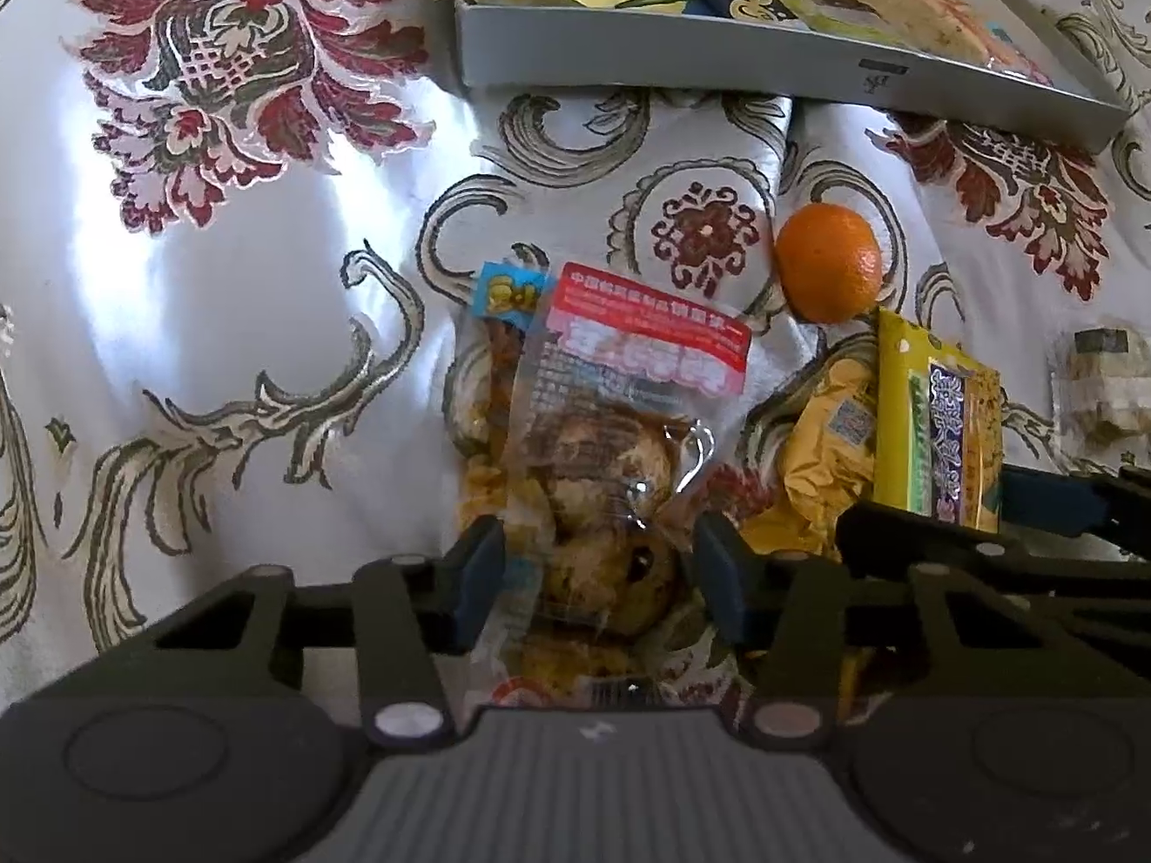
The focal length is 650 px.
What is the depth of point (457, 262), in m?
0.200
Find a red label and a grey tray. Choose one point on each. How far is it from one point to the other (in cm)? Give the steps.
Red label: at (629, 326), depth ≈ 18.0 cm
Grey tray: at (508, 43), depth ≈ 20.7 cm
Difference across the image ≈ 11.2 cm
Depth difference = 20.7 − 18.0 = 2.7 cm
Distance = √(difference across the image² + depth difference²) = √(11.2² + 2.7²) = 11.5 cm
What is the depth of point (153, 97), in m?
0.163
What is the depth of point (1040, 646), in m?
0.063
